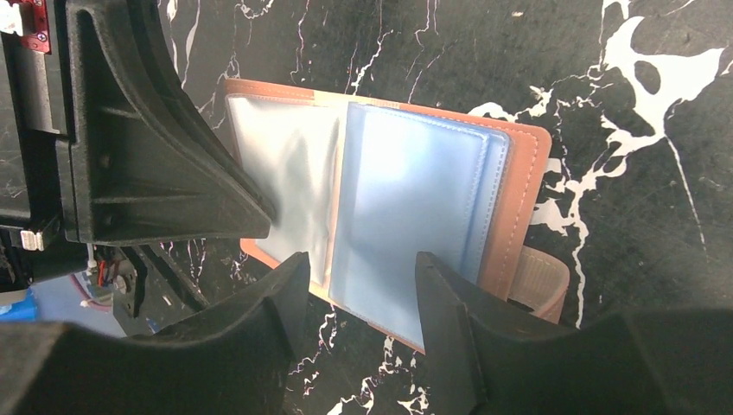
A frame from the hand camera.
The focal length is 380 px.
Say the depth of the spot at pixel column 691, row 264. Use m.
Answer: 0.106 metres
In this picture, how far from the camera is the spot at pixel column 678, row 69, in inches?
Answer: 3.9 inches
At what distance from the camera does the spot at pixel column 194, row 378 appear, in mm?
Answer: 51 millimetres
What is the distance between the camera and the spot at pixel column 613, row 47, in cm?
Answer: 10.8 centimetres
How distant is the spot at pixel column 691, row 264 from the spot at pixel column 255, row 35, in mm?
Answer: 206 millimetres
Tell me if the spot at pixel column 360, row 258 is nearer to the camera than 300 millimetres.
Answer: yes
